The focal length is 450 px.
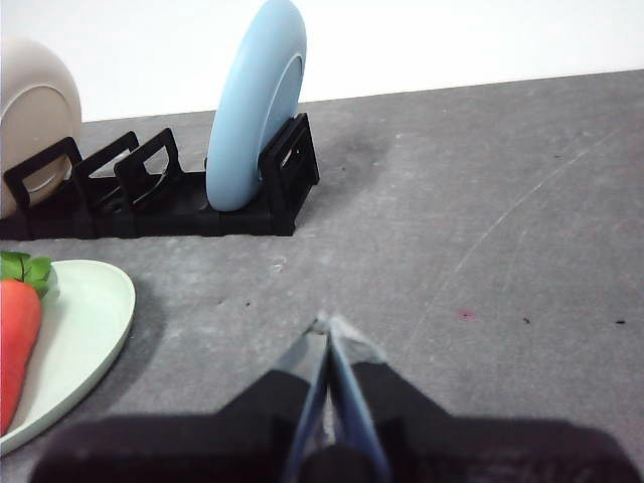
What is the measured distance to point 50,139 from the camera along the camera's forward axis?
499mm

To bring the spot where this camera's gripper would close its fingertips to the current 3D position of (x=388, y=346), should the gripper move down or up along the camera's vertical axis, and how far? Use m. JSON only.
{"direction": "down", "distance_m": 0.041}

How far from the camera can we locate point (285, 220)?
408mm

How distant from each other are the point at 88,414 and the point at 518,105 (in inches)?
22.87

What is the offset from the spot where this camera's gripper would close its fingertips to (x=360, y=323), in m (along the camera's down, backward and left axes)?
(0.031, -0.172, -0.021)

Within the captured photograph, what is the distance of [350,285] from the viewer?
342 mm

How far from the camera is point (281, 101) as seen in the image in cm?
39.1

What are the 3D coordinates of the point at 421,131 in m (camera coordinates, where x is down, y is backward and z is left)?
(-0.138, -0.577, -0.116)

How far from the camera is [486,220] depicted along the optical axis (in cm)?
38.4

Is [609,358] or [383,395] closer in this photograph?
[383,395]

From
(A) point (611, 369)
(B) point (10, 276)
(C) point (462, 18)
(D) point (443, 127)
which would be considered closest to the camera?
(A) point (611, 369)

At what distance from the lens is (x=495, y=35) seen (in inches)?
25.99

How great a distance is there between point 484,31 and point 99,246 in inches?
23.09

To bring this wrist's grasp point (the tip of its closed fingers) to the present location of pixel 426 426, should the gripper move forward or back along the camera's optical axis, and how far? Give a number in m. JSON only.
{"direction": "back", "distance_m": 0.077}

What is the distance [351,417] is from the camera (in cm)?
9.2

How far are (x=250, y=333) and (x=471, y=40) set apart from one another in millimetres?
569

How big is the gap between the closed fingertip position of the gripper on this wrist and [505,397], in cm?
15.5

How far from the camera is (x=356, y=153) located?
1.815 feet

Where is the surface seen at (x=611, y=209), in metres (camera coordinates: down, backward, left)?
(-0.024, -0.367, -0.226)

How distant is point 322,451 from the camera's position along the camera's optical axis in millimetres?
106

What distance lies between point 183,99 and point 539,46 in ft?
1.915

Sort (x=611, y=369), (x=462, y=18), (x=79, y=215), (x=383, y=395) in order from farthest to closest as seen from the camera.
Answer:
(x=462, y=18)
(x=79, y=215)
(x=611, y=369)
(x=383, y=395)

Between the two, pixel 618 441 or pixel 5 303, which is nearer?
pixel 618 441

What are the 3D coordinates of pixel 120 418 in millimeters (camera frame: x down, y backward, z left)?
(22, -57, 26)

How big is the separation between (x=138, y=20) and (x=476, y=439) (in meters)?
0.858

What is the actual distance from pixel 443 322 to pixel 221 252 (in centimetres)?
21.1

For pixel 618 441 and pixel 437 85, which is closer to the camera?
pixel 618 441
